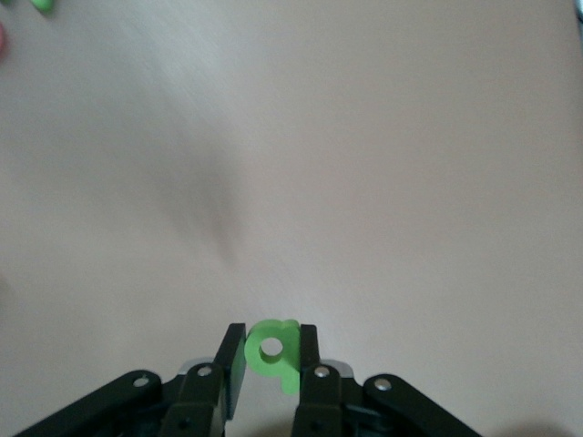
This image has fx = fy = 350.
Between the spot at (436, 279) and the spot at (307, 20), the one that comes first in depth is the spot at (307, 20).
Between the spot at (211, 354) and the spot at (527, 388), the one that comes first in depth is the spot at (211, 354).
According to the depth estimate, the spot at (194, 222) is 9.3 inches from the camera.
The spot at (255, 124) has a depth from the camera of 9.4 inches.
